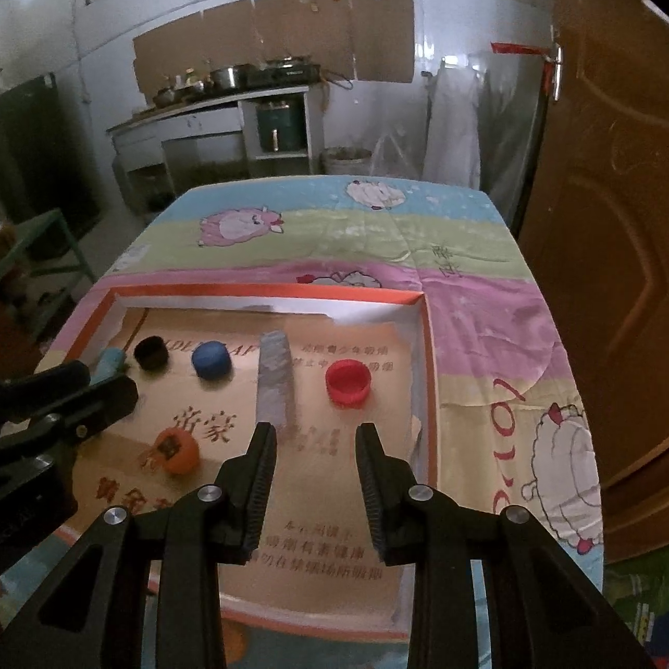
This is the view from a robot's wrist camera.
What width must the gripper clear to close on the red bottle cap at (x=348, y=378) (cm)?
about 2.9 cm

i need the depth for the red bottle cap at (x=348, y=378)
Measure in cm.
about 21.3 cm

